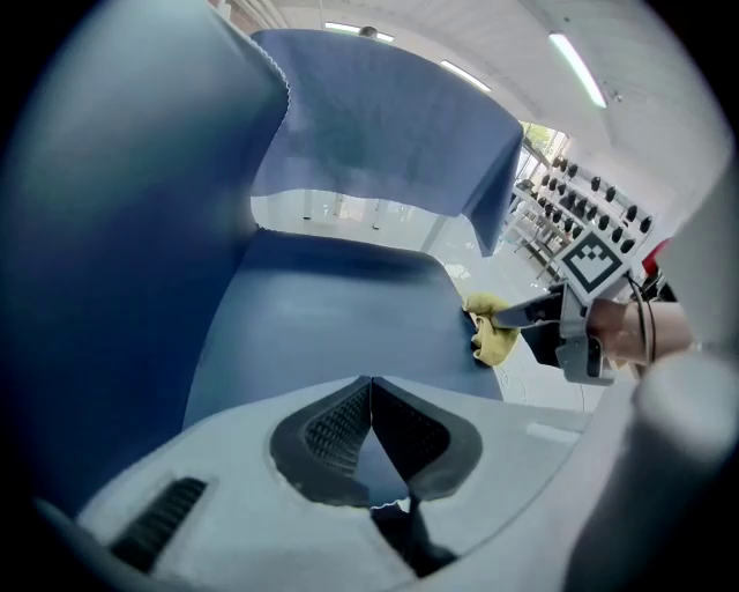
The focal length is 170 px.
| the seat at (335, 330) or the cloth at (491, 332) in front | the seat |
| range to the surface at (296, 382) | 153 mm |
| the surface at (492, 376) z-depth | 213 mm |
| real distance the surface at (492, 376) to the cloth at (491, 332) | 67 mm |
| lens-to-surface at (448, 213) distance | 443 mm |
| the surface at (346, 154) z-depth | 303 mm |
